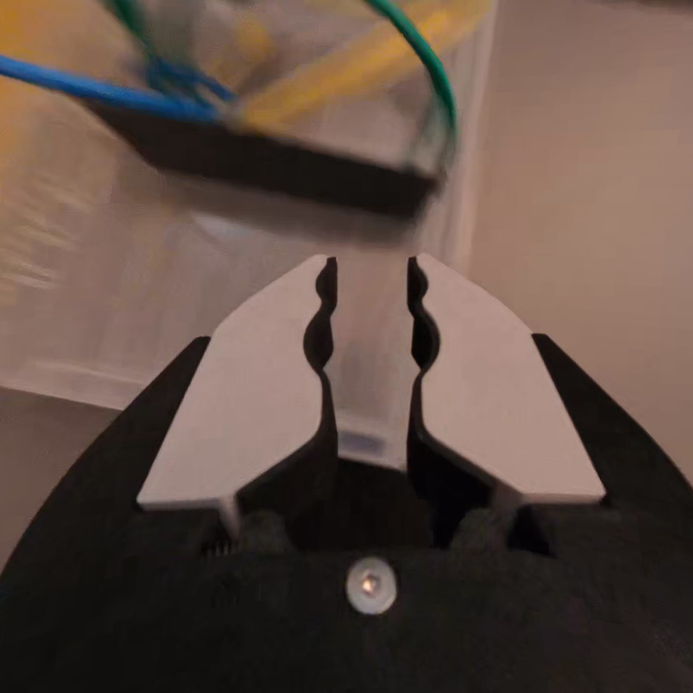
Figure out the depth difference between the surface at (378, 186) and the closer surface at (574, 542) Answer: 18.0cm
Figure out the depth difference between the surface at (176, 281) and the closer surface at (302, 326) Answer: 19.0cm
Figure out the depth difference between the surface at (262, 20) and the closer surface at (364, 61) Answer: 11.0cm
I'm checking: the surface at (117, 184) further than 20cm from the camera? Answer: yes
Determine the distance from the surface at (117, 184) to the surface at (262, 20). Answer: 16.4cm
